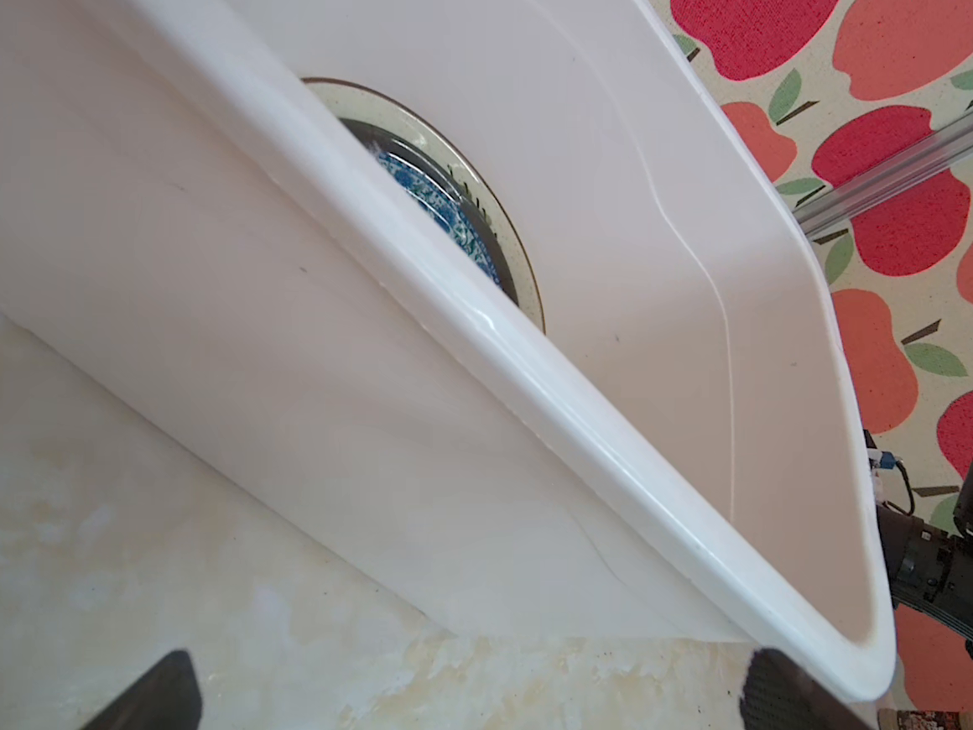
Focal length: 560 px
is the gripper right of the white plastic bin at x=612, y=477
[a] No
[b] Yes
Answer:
a
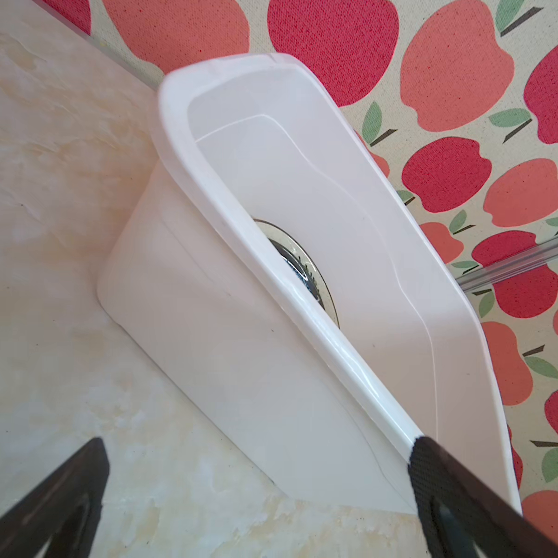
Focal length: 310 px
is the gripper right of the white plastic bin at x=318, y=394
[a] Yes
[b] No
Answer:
b
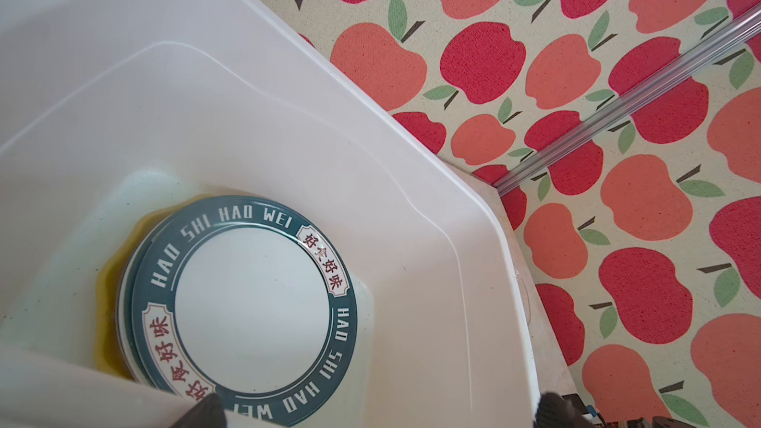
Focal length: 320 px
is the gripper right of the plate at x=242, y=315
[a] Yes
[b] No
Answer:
a
